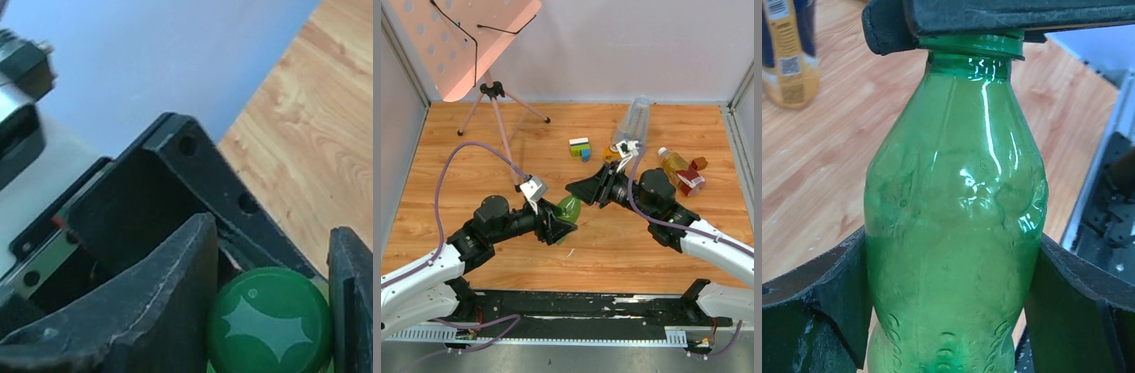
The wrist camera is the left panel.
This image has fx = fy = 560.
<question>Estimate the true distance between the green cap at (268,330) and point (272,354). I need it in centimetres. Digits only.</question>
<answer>0.5</answer>
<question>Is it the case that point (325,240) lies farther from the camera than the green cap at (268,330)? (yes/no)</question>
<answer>Yes.</answer>
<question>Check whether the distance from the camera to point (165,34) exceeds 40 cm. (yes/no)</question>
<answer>Yes.</answer>
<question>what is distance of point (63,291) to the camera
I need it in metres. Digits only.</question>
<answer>0.218</answer>
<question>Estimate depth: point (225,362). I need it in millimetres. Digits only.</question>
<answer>126</answer>
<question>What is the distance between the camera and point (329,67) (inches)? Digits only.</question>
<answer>24.3</answer>
